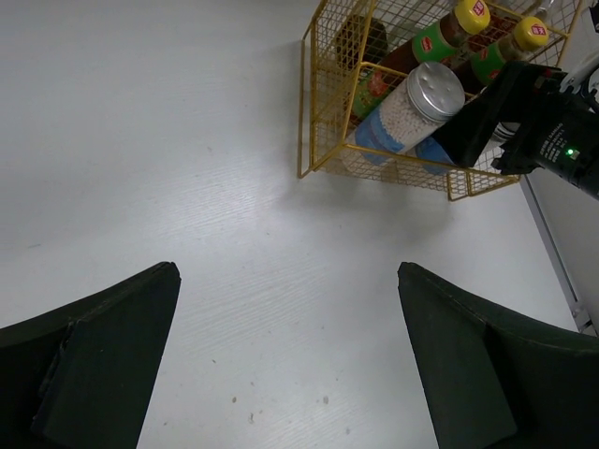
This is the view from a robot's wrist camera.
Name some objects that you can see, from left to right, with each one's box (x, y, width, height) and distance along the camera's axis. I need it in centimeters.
1. gold wire basket: [298, 0, 285, 201], 46.5 cm
2. clear jar with lid: [341, 62, 124, 113], 32.3 cm
3. bottle with yellow cap: [351, 0, 139, 124], 33.7 cm

